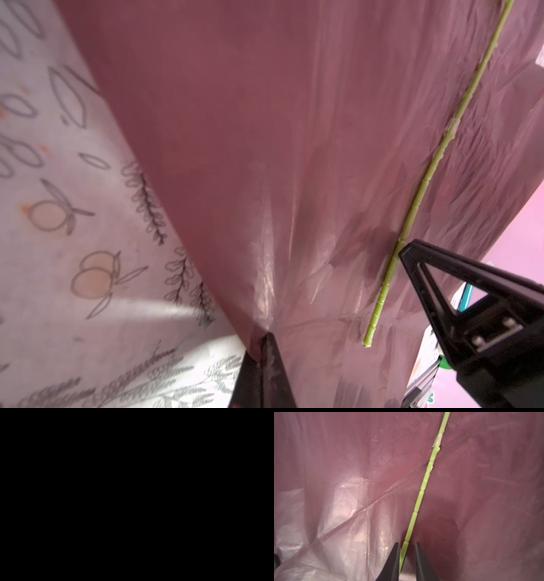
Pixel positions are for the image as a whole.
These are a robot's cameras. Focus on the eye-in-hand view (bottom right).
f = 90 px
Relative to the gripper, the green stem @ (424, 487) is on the right.
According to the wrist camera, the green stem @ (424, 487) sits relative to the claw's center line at 5.0 cm up.
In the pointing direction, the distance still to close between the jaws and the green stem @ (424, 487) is 2.9 cm.
